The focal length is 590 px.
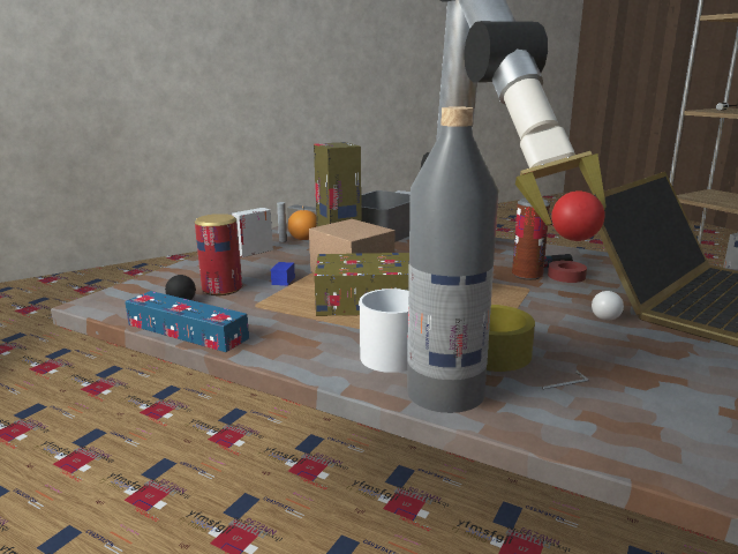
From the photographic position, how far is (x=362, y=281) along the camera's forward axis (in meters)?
0.856

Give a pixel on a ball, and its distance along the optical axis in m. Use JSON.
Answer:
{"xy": [181, 286], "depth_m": 0.900}

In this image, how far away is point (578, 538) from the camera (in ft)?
4.113

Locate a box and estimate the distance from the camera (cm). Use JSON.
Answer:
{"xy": [254, 231], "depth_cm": 114.9}

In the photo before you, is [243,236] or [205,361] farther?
[243,236]

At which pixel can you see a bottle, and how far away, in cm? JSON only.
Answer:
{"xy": [451, 270], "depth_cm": 57.6}

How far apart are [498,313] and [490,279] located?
0.613ft

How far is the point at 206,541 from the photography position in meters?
1.252

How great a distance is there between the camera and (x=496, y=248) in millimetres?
1190

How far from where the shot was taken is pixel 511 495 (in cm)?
137.9

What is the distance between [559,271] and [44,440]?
1419 mm

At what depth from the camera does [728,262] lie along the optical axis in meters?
1.800

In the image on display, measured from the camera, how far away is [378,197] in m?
1.373

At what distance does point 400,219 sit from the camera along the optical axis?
123.9 centimetres

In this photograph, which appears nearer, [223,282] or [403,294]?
[403,294]

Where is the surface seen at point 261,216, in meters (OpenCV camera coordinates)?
(-0.211, -0.118, 1.151)

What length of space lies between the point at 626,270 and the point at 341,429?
39.12 inches

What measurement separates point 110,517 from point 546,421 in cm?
111.3

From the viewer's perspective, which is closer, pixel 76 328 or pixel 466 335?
pixel 466 335

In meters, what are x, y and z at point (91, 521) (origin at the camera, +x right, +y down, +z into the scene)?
(-0.618, 0.543, 1.312)
